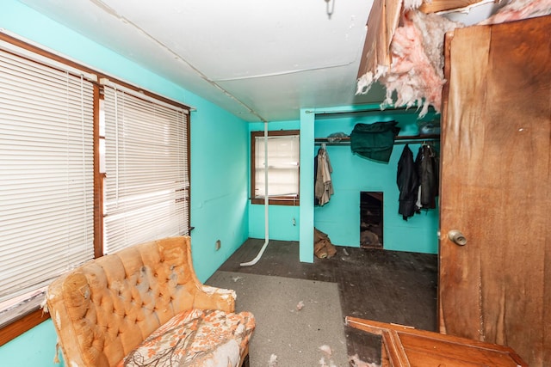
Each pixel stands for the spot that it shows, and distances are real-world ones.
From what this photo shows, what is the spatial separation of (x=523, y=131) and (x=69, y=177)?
7.32 ft

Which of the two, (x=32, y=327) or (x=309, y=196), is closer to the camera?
(x=32, y=327)

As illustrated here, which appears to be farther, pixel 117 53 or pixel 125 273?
pixel 117 53

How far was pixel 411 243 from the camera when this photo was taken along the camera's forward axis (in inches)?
125

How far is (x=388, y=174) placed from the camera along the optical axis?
3.20 metres

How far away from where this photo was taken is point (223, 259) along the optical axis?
2857 mm

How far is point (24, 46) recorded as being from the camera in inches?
37.2

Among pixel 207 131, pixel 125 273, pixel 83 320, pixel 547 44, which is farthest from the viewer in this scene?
pixel 207 131

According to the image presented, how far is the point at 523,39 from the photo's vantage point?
0.72m

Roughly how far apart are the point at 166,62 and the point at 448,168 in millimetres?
1963

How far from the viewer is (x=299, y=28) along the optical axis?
114cm

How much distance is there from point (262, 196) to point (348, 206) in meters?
1.63

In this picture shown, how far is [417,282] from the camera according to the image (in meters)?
2.38

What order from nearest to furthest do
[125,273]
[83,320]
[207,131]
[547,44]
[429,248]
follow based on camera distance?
1. [547,44]
2. [83,320]
3. [125,273]
4. [207,131]
5. [429,248]

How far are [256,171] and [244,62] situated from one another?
2.40 m

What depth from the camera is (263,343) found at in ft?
5.10

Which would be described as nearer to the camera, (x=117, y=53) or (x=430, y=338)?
(x=430, y=338)

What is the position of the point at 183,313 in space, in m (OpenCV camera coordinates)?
(-0.65, 0.93, 1.34)

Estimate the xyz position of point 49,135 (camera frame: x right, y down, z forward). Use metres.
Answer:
(-1.25, -0.27, 1.04)

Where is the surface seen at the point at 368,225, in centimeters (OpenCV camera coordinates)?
(163, 73, 328)

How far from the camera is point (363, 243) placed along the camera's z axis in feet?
10.8

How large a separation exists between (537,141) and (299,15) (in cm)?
120

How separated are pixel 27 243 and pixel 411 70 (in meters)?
2.08
